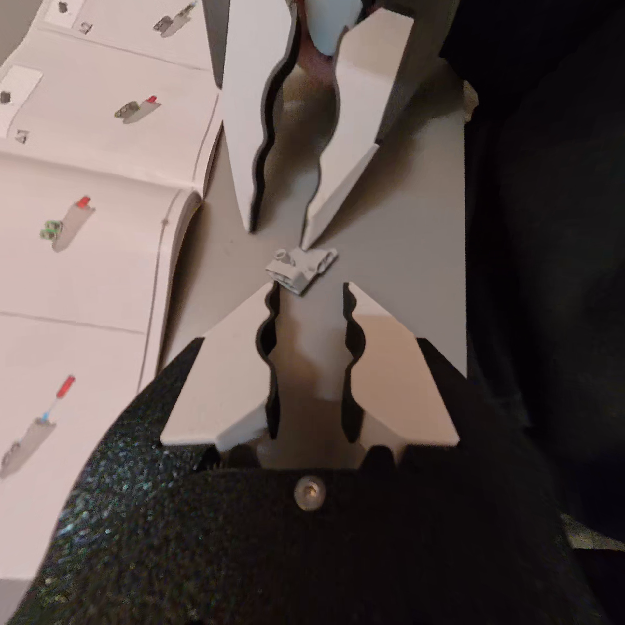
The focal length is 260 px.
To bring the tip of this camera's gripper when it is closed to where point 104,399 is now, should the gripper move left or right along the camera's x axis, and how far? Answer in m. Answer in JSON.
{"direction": "left", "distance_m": 0.100}

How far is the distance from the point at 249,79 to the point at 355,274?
0.351 feet

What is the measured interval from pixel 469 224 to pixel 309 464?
0.207 metres

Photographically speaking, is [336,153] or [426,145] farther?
[426,145]

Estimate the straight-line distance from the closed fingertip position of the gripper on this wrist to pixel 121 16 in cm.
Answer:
23.0

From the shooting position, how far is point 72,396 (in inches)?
4.91

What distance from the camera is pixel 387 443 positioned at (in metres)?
0.065

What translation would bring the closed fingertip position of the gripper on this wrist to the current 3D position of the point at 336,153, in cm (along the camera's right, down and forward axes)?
(1.1, -6.0, -3.0)

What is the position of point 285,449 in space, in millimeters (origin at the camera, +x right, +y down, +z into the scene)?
(-14, 71, 136)

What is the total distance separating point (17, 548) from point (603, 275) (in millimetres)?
302

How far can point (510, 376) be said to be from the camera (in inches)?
7.08

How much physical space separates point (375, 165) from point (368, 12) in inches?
3.31

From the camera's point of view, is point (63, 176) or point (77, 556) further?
point (63, 176)

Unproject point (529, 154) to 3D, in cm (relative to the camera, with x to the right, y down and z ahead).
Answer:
(14.3, -10.4, 17.3)

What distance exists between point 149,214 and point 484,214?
0.223 metres

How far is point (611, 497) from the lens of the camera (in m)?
0.147

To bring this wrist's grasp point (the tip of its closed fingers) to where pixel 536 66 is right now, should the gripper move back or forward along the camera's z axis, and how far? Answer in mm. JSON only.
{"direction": "forward", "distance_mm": 28}

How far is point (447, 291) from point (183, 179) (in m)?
0.179

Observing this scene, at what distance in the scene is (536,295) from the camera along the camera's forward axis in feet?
0.538

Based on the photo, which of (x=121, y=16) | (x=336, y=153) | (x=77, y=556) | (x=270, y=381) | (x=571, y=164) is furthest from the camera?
(x=121, y=16)

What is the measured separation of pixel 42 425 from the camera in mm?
121

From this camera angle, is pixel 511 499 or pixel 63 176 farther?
pixel 63 176

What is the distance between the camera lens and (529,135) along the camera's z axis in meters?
0.174

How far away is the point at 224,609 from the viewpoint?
0.038 metres

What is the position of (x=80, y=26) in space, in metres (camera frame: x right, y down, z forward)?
(-0.152, -0.187, 0.172)

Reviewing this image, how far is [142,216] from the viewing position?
0.129 meters

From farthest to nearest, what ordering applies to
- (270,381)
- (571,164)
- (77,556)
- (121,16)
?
(121,16) → (571,164) → (270,381) → (77,556)
